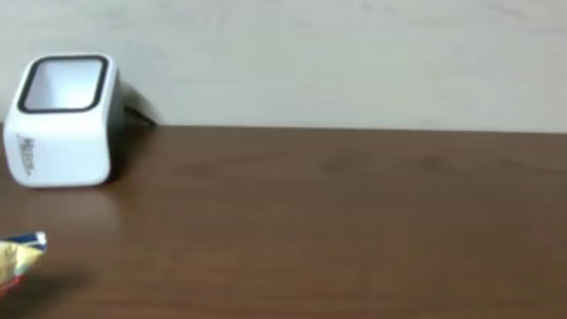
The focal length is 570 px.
**the surface at column 281, row 295 further from lens than the surface at column 400, row 75**
Nope.

**Would you say the surface at column 171, row 204 lies more than 90 cm from where the camera is?**
Nope.

**Depth-wise, the surface at column 363, row 265 or the surface at column 210, row 88: which comes first?**
The surface at column 363, row 265.

**Tell me the distance between the camera and the surface at column 72, row 159. Report lengths in centimeters.**
48.6 cm.

**So how far away from us is the surface at column 166, row 305 in this picture in centimeters?**
35.6 cm.

